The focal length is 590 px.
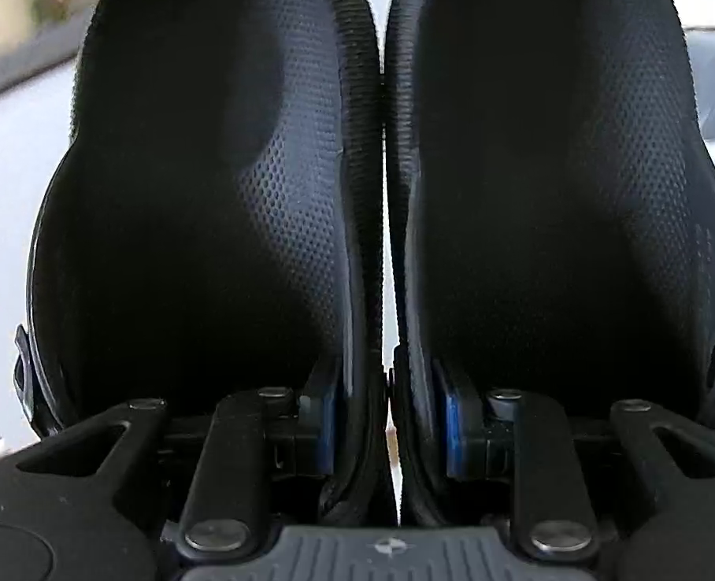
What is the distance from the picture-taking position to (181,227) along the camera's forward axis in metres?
0.143

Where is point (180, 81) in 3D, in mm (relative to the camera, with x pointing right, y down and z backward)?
(-45, -52, -136)

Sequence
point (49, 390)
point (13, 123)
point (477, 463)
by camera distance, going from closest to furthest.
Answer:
point (477, 463) < point (49, 390) < point (13, 123)

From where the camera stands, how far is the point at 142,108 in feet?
0.453

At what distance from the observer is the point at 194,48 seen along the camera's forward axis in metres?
0.133

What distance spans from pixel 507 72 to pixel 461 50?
0.012 meters

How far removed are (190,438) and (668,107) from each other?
0.130 meters

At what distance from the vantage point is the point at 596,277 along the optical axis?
0.133 m

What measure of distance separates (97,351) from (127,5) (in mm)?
87

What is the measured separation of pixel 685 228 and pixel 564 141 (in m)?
0.037

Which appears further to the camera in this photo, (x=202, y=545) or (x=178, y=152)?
(x=178, y=152)

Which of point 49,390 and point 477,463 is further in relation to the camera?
point 49,390

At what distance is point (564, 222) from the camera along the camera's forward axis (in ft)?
0.436

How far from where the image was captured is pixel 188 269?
0.145m

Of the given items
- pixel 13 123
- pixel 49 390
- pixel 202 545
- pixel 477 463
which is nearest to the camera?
pixel 202 545

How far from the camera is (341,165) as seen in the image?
126 millimetres

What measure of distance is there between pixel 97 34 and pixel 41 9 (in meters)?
0.725

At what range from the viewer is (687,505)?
62 millimetres

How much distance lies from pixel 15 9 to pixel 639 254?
76.8 cm

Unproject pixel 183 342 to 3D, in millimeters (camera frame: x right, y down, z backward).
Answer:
(-44, 14, -145)

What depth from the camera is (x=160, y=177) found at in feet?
0.465

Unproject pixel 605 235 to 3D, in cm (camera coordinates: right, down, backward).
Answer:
(6.0, -1.2, -13.1)

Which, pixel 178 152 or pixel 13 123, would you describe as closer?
pixel 178 152
